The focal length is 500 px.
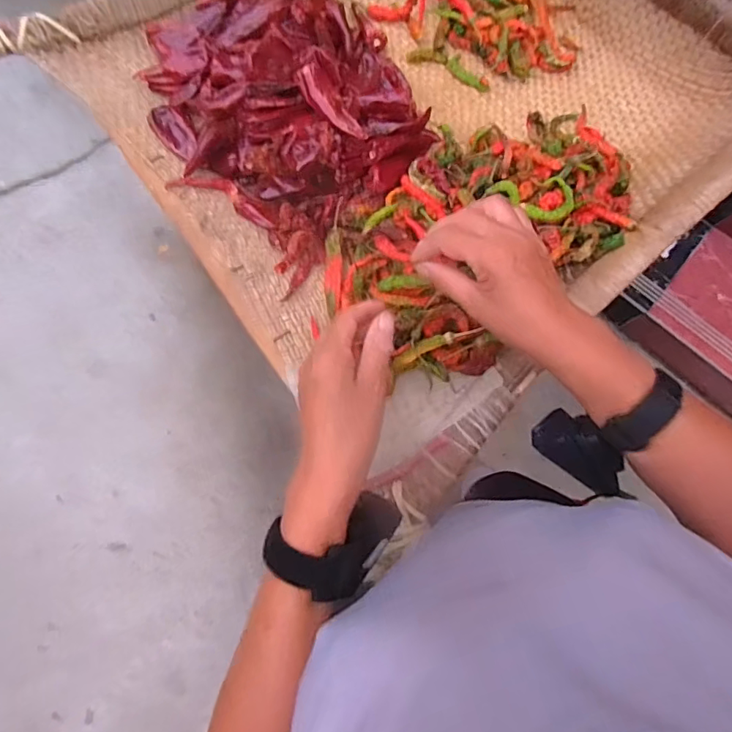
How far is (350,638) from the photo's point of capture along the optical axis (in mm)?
298

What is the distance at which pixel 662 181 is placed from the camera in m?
0.491

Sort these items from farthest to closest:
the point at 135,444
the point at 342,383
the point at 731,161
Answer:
the point at 135,444
the point at 731,161
the point at 342,383

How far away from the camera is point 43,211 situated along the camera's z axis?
1362 mm

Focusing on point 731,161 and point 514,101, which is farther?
point 514,101

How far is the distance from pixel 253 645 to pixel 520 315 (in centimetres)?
26.6

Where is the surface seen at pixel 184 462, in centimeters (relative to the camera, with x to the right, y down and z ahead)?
(-42.3, 20.8, 127.2)

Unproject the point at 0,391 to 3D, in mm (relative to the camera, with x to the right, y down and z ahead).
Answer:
(-859, 41, 1264)

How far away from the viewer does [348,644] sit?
296 mm

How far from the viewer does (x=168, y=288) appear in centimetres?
131.8

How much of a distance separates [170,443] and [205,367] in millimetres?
193

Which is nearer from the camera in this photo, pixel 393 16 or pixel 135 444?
pixel 393 16

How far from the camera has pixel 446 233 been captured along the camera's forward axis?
357 mm

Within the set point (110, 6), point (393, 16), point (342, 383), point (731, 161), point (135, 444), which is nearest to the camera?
point (342, 383)

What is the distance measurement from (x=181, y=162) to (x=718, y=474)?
1.835ft

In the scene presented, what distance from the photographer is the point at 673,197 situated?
1.496 feet

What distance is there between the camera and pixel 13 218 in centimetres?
135.8

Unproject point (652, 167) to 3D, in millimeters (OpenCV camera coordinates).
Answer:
(319, -223, 513)

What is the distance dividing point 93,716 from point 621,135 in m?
1.419

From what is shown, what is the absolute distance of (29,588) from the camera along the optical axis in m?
1.204

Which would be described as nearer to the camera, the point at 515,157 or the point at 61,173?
the point at 515,157

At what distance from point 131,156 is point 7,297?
1.014m

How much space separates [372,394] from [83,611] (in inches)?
45.26
